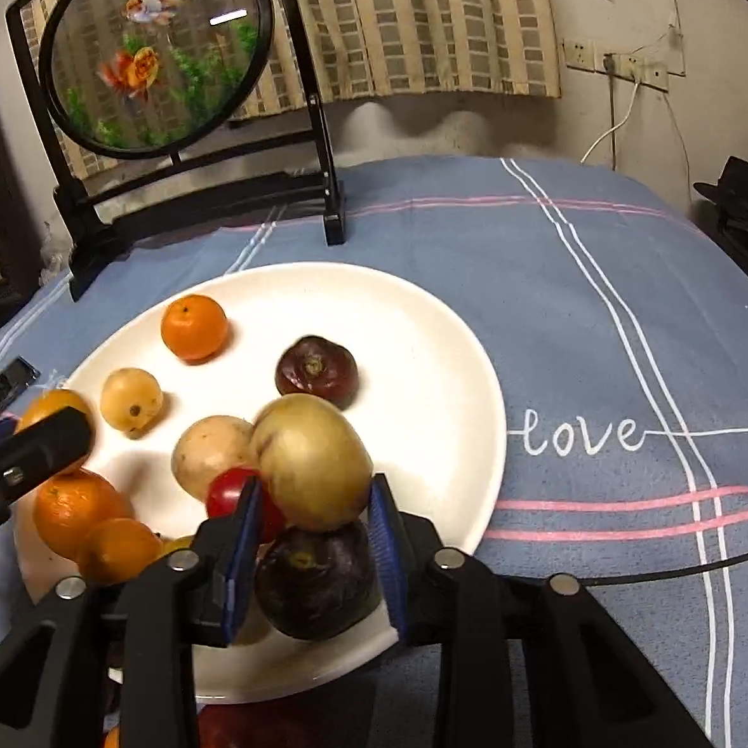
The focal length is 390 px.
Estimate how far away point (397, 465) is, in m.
0.167
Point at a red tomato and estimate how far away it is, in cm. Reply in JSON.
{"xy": [226, 487], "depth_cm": 13.2}
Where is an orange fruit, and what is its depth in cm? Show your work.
Pixel: (194, 323)
Endpoints: (166, 346), (222, 308)
Apparent span = sqrt((222 - 166)^2 + (346 - 308)^2) = 68 px
Physical span ≈ 4.3 cm
Depth = focal length * physical span / apparent span = 390 * 4.3 / 68 = 24.7 cm
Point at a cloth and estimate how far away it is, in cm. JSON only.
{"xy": [653, 378], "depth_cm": 15.7}
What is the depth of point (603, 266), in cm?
22.9
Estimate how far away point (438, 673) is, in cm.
10.4
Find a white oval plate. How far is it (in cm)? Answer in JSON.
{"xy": [427, 412], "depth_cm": 17.7}
